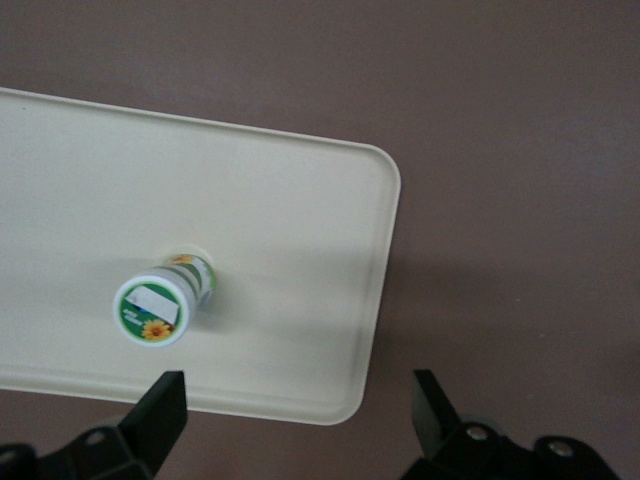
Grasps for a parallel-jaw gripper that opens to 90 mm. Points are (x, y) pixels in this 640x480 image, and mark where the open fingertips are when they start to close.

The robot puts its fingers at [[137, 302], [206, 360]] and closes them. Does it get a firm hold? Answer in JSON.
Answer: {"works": false, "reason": "finger_hits_object"}

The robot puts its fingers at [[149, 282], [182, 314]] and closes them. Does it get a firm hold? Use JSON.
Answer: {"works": false, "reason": "too_narrow"}

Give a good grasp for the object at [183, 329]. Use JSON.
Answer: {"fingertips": [[131, 262], [200, 333]]}

